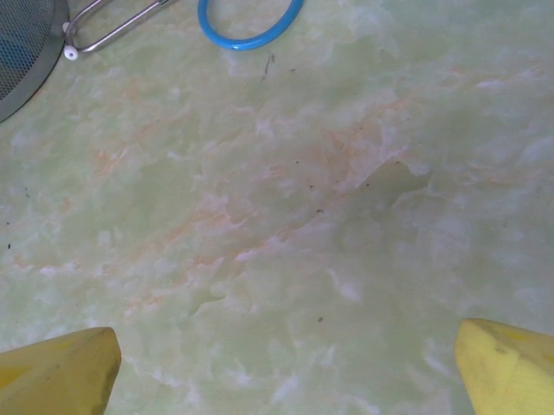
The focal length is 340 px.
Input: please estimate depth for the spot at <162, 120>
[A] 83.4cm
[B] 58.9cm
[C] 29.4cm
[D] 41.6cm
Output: C
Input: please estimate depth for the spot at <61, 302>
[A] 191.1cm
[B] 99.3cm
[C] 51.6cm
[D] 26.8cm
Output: D
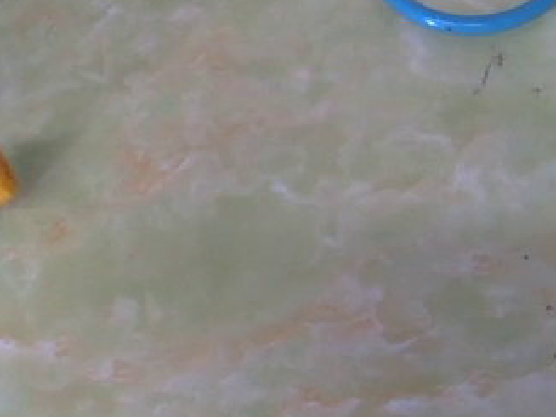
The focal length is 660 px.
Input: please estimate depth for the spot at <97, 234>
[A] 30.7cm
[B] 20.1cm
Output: A
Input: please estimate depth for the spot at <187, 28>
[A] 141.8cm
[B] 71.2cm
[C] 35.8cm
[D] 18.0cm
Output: C
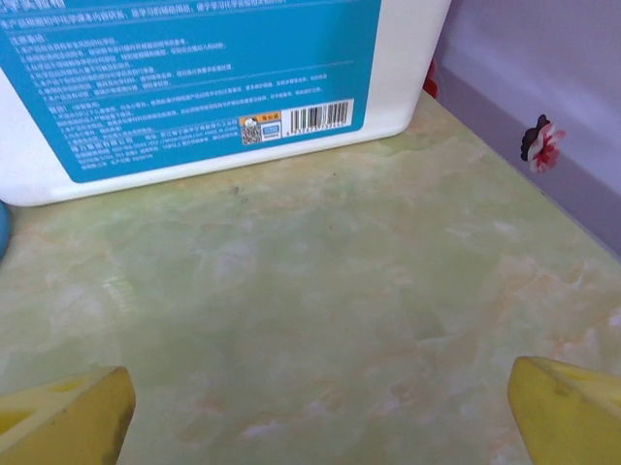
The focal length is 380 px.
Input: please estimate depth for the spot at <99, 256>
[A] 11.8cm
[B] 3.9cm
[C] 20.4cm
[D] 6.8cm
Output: C
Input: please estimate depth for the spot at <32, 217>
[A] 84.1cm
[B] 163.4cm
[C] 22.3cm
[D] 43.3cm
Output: C
